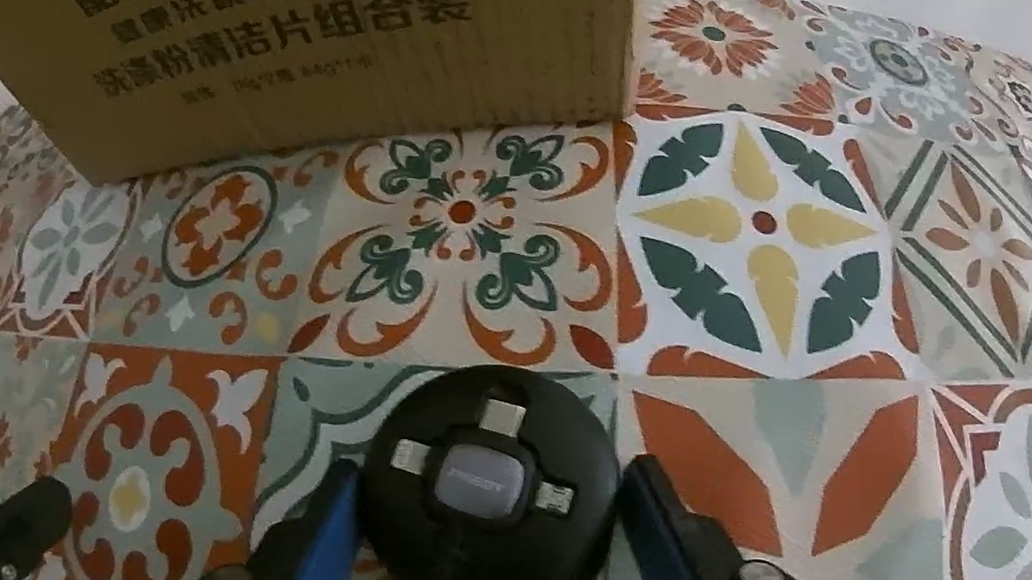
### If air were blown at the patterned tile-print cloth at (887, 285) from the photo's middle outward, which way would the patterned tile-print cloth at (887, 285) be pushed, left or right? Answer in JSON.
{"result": "right"}

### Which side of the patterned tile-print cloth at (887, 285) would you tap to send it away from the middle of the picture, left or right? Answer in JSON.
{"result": "left"}

